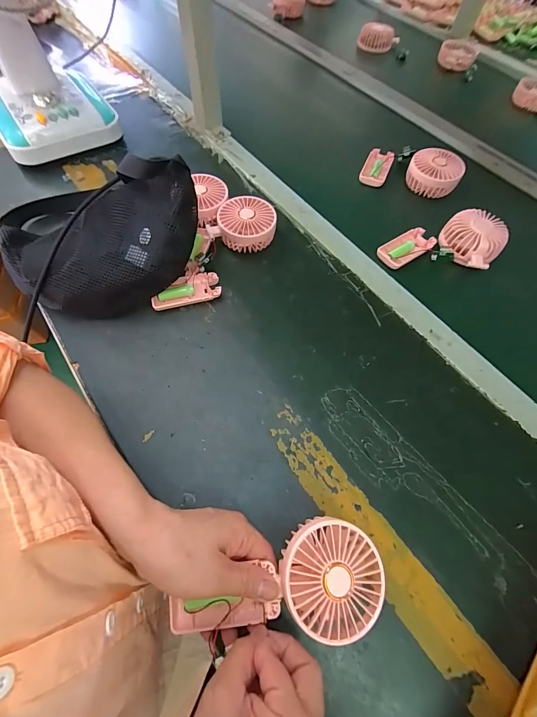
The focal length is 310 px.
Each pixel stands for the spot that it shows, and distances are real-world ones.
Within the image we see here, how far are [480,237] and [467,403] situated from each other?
0.237m

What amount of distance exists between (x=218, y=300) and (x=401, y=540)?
0.355m

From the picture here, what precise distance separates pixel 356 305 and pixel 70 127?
22.58 inches

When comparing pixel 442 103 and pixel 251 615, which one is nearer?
pixel 251 615

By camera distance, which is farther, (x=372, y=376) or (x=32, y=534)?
(x=372, y=376)

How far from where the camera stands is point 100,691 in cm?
18.2

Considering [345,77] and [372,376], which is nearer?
[372,376]

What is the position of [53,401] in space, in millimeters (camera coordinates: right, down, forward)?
(-199, 39, 284)

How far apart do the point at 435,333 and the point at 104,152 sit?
0.648 meters

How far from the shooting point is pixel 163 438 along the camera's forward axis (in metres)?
0.353

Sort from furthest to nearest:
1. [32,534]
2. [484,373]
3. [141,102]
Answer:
[141,102]
[484,373]
[32,534]

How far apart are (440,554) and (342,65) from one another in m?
0.909

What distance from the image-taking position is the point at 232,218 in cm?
45.5

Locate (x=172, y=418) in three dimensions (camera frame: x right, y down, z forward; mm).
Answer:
(-113, 70, 364)

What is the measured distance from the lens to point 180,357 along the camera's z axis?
0.400 m

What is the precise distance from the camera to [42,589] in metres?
0.169

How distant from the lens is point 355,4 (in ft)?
2.645

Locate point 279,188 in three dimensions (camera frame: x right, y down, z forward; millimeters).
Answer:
(19, -294, 533)

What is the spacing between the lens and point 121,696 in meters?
0.205

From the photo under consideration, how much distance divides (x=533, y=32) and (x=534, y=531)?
102.0 centimetres

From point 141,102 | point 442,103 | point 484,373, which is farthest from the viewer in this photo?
point 442,103

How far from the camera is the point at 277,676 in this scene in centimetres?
21.0

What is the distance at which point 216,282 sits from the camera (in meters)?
0.443
